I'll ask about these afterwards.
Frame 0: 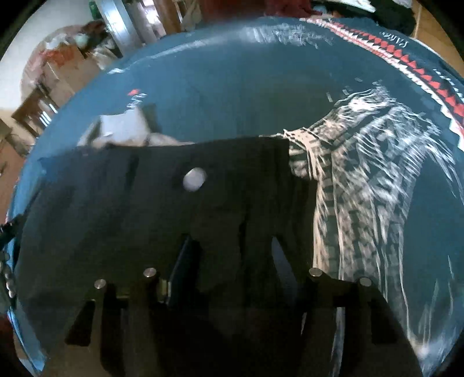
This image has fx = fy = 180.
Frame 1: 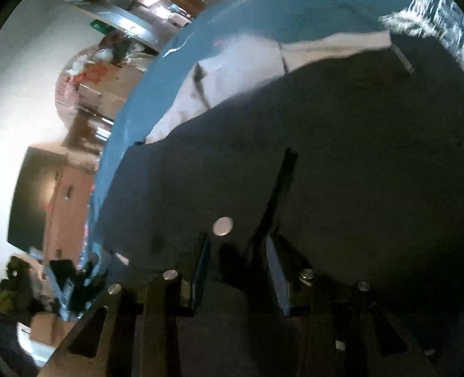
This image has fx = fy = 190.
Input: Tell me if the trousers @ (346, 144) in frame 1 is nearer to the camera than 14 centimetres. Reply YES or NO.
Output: YES
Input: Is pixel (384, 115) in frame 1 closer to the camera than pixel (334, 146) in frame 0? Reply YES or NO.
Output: YES
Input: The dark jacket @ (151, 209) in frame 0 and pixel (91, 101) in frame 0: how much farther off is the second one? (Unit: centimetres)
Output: 24.8
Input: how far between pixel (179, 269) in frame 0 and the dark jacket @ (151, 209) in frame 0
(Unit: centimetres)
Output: 7.1
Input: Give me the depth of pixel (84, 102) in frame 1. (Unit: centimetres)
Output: 120.7
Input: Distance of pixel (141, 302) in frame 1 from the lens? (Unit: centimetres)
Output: 6.5
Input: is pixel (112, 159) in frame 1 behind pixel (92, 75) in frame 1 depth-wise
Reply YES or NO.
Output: NO
